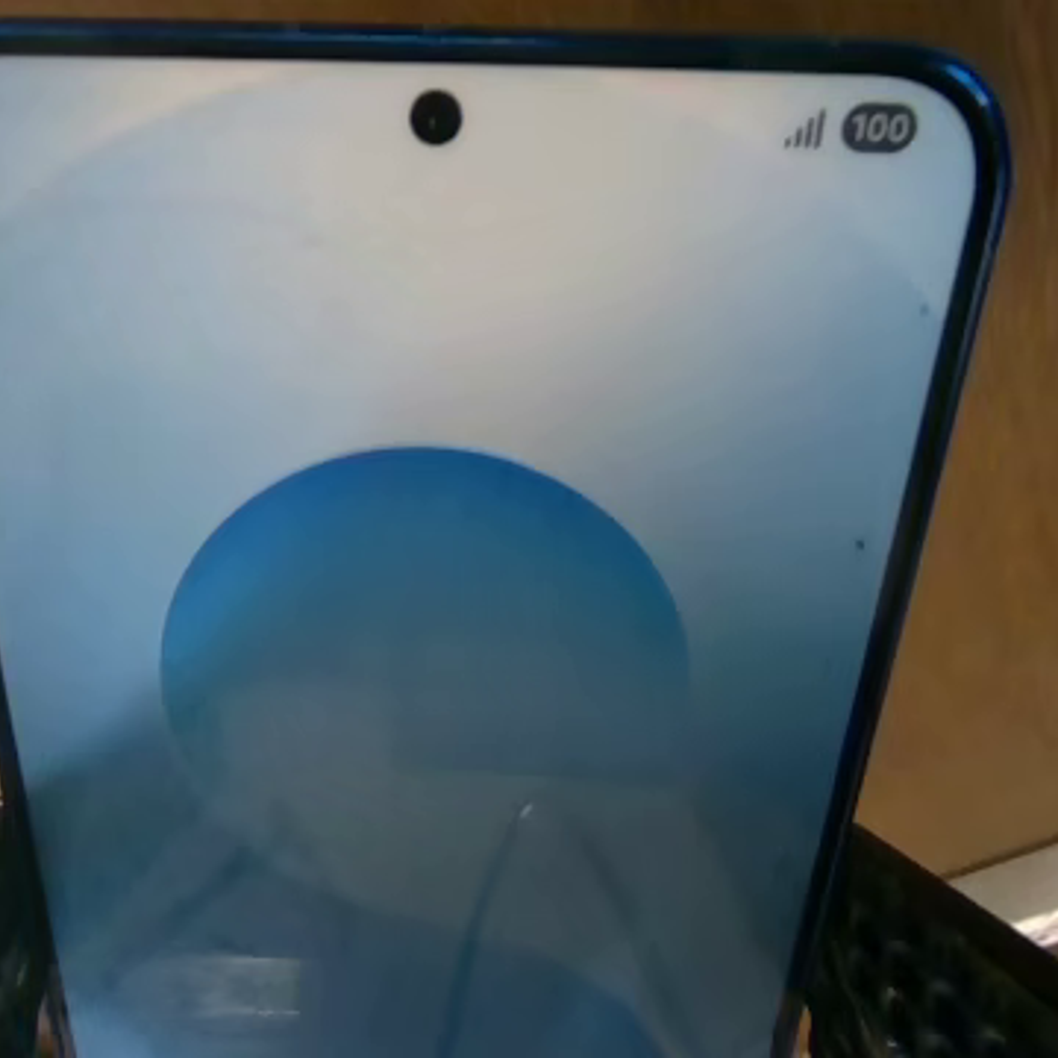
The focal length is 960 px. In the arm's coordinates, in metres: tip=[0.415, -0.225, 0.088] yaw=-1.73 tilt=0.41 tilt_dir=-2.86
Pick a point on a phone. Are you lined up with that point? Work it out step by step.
Phone: pixel (445, 327)
Spot straight below the gripper: (433, 868)
Gap right in the image ≈ 0.004 m
Gap up in the image ≈ 0.053 m
Image right, in the arm's axes = (cos(yaw), sin(yaw)) = (cos(-1.73), sin(-1.73)) = (-0.159, -0.987)
Image up, in the arm's axes = (-sin(yaw), cos(yaw)) = (0.987, -0.159)
Move = gap right * image right + gap up * image up = 0.004 * (-0.159, -0.987) + 0.053 * (0.987, -0.159) = (0.052, -0.012) m
New position = tip + move = (0.415, -0.225) + (0.052, -0.012) = (0.467, -0.237) m
Length of the move = sqrt(0.052^2 + (-0.012)^2) = 0.053 m
Lined up (within 0.02 m)? 0.053 >= 0.02, so no
